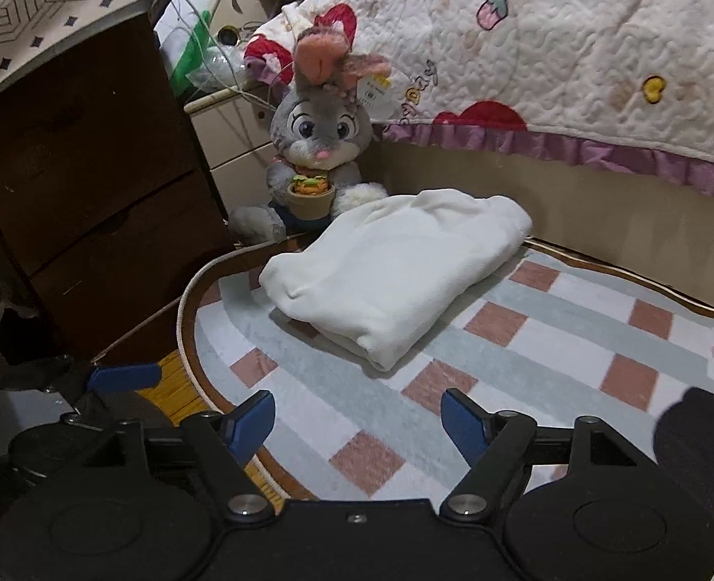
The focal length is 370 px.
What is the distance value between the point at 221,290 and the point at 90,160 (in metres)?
0.315

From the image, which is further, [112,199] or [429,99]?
[429,99]

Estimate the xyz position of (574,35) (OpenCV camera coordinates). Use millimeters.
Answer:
(303, -364, 364)

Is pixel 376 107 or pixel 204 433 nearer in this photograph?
pixel 204 433

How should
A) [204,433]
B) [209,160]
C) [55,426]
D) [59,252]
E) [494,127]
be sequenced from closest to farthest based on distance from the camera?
[204,433]
[55,426]
[59,252]
[494,127]
[209,160]

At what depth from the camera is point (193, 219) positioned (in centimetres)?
56.6

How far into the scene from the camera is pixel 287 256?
565mm

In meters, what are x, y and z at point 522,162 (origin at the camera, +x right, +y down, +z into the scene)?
(0.277, -0.218, 0.556)

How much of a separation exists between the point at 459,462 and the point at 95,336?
576 millimetres

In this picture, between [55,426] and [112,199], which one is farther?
[112,199]

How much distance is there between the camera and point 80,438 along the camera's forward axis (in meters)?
0.113

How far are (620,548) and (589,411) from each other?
389 mm

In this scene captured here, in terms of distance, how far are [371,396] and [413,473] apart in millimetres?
116

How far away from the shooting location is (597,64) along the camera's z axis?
0.360 meters

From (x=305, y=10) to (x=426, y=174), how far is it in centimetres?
55.7

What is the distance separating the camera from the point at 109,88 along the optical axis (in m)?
0.390

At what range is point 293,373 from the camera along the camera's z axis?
1.626 ft

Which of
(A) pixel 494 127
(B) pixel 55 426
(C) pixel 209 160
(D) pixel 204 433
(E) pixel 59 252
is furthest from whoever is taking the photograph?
(C) pixel 209 160

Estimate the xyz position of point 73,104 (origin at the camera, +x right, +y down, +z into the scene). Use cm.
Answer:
(-39.7, -27.0, 36.1)

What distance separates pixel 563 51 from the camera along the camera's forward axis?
1.279ft

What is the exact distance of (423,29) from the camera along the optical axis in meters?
0.547

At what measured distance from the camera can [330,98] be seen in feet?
2.075

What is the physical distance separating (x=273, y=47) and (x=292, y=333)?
0.657m
